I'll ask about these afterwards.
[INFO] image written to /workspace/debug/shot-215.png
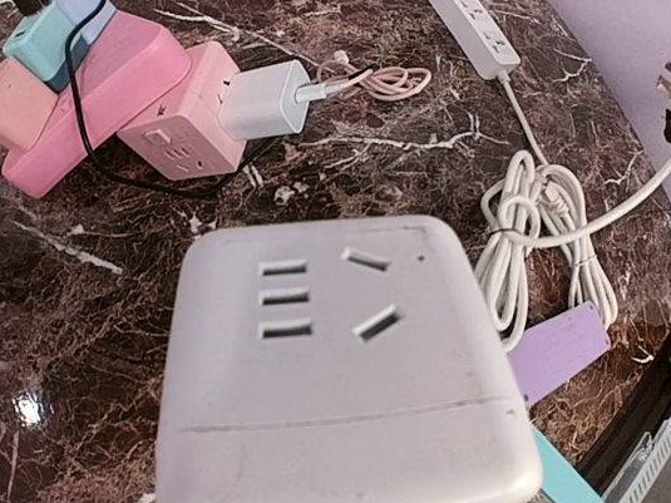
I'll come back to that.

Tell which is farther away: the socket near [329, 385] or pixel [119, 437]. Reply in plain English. Measured from the camera, the farther of the socket near [329, 385] and pixel [119, 437] is pixel [119, 437].
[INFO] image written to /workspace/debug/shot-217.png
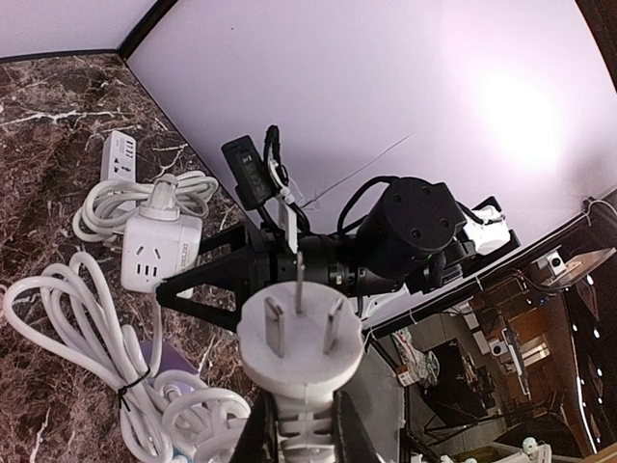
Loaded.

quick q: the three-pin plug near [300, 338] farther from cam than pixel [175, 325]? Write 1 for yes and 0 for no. 0
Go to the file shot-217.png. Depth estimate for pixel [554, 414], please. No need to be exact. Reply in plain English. By my estimate, pixel [554, 414] is 76 in from the camera.
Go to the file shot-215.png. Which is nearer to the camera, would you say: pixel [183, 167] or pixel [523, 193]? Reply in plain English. Of pixel [523, 193] and pixel [183, 167], the one nearer the lens is pixel [183, 167].
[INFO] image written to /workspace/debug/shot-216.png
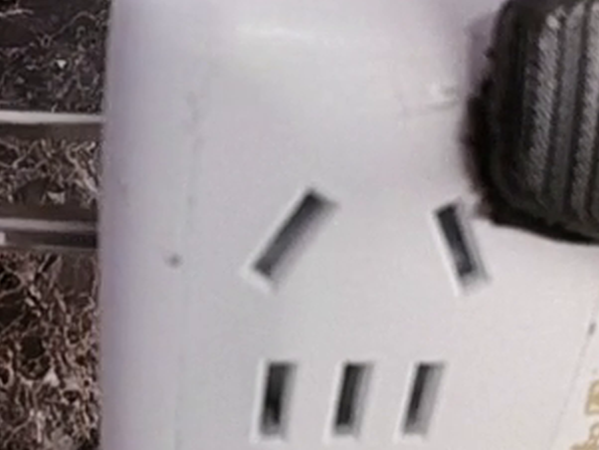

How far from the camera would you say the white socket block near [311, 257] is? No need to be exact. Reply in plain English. By my estimate, the white socket block near [311, 257] is 2 in from the camera.
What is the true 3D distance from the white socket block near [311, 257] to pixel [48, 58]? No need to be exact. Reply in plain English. The distance of the white socket block near [311, 257] from pixel [48, 58] is about 9 in.
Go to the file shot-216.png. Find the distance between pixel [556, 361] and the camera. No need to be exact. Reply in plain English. The distance between the lens and pixel [556, 361] is 2 in.
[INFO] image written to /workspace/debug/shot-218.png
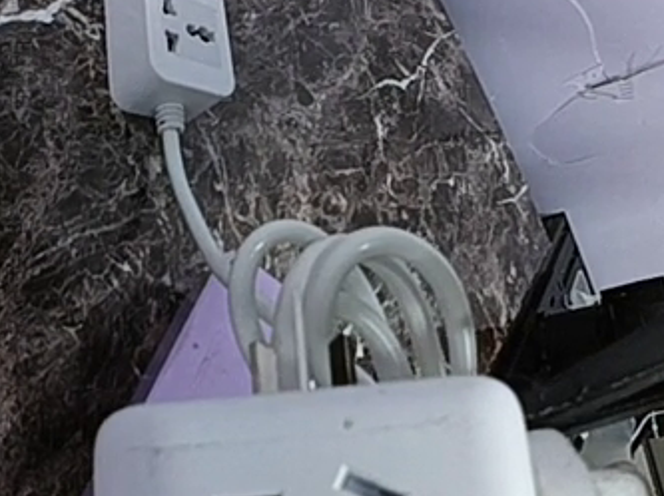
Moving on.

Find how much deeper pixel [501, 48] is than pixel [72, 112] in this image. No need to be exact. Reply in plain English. Behind pixel [72, 112], at a greater camera distance, sits pixel [501, 48], by 16 in.
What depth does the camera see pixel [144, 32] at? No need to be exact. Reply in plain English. The camera is separated from pixel [144, 32] by 11 in.
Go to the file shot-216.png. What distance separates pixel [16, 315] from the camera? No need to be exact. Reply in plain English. The distance from the camera to pixel [16, 315] is 8 in.
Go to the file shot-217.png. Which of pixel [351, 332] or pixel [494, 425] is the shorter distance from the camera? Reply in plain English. Of pixel [351, 332] and pixel [494, 425], the camera is closer to pixel [351, 332].
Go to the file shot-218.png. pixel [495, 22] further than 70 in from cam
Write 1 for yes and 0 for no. 0
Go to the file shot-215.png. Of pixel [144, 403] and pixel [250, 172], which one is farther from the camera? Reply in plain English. Seen from the camera, of pixel [250, 172] and pixel [144, 403] the further one is pixel [250, 172].
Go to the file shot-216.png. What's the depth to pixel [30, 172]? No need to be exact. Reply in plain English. The camera is separated from pixel [30, 172] by 9 in.
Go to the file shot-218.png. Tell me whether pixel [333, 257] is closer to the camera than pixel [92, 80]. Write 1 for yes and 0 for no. 1
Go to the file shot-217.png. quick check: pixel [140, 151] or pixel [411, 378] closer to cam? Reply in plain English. Of pixel [411, 378] and pixel [140, 151], the one nearer the lens is pixel [140, 151].
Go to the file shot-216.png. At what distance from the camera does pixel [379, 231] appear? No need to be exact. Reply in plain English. From the lens, pixel [379, 231] is about 2 in away.
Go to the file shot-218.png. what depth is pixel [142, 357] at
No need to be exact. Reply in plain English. Pixel [142, 357] is at a depth of 10 in.
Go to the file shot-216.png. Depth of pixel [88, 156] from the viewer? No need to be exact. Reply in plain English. The camera sees pixel [88, 156] at a depth of 10 in.
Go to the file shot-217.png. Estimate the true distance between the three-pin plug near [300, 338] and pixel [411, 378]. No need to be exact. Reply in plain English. The vector from the three-pin plug near [300, 338] to pixel [411, 378] has a length of 40 in.
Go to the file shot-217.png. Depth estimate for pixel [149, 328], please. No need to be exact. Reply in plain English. The z-distance from the camera to pixel [149, 328] is 16 in.
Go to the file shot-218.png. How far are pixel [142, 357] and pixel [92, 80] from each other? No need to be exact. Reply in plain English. Going straight from pixel [142, 357] to pixel [92, 80] covers 5 in.
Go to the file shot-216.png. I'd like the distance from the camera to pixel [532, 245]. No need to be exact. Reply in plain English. The image puts pixel [532, 245] at a depth of 2 in.
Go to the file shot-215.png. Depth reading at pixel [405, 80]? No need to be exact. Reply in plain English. The scene depth at pixel [405, 80] is 9 in.
